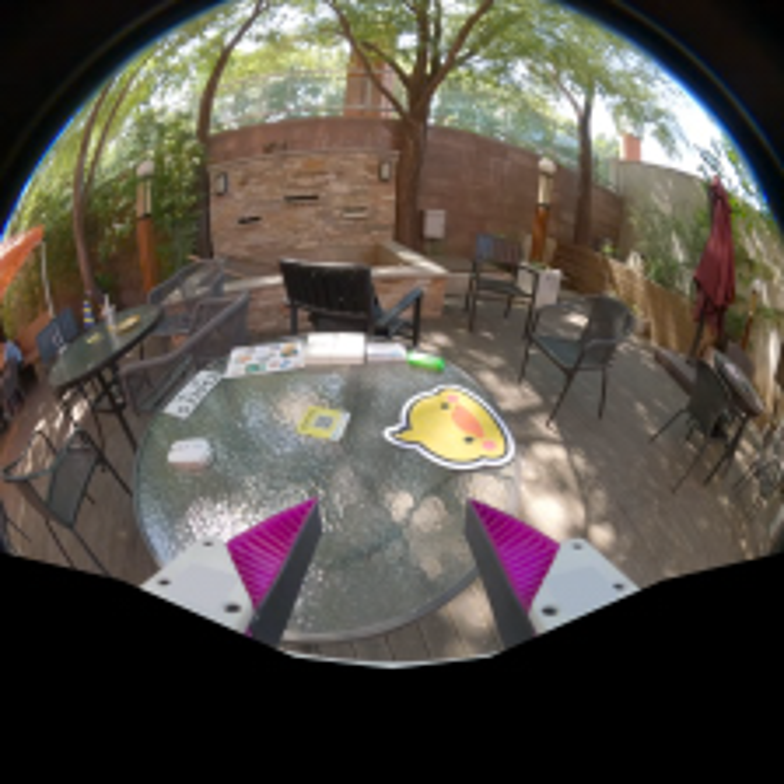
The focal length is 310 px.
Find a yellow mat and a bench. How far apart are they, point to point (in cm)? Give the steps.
Yellow mat: at (453, 428), depth ≈ 58.9 cm
Bench: at (204, 348), depth ≈ 88.1 cm
Difference in the image plane ≈ 77.9 cm
Depth difference = 88.1 − 58.9 = 29.2 cm
Straight-line distance = √(difference in the image plane² + depth difference²) = √(77.9² + 29.2²) = 83.2 cm
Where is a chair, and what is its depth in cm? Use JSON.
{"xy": [351, 302], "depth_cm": 123.0}
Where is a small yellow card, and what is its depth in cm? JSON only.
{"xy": [320, 421], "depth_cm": 58.5}
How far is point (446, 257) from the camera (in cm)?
454.1
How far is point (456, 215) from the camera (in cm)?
429.9
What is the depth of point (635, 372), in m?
2.344
